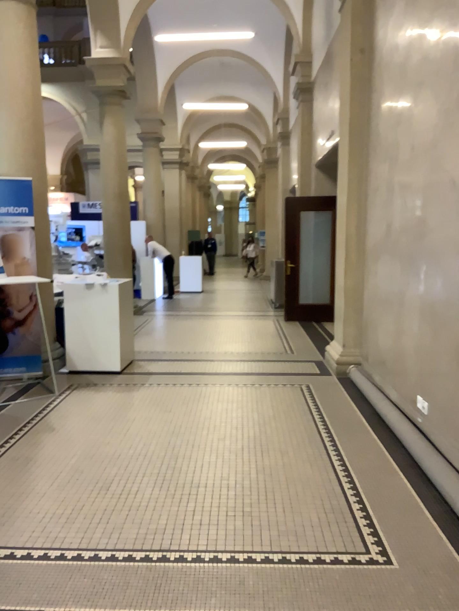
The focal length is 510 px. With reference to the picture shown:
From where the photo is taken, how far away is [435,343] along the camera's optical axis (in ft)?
11.2

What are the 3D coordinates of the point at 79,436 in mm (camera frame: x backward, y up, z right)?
(-3752, -1012, -1095)

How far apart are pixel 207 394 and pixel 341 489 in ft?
6.55

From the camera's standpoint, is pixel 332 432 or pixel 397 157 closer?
pixel 332 432

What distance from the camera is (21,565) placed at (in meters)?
2.28

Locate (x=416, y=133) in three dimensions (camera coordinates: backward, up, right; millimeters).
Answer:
(-3764, 1215, 1377)

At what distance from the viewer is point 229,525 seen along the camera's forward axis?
8.57ft

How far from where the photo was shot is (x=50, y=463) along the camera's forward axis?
10.9ft

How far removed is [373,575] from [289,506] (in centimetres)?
65

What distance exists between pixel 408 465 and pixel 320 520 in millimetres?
919

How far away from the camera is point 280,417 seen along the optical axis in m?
4.14

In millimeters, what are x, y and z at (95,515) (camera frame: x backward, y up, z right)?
(-2695, -1142, -699)

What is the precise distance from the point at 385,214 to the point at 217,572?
341 cm

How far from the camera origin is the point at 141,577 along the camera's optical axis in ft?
7.25

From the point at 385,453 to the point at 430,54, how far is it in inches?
108

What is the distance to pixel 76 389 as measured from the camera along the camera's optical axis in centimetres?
495

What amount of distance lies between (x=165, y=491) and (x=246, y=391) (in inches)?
78.5

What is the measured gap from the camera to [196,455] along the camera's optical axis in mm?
3414

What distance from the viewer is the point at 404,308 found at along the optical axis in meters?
4.09
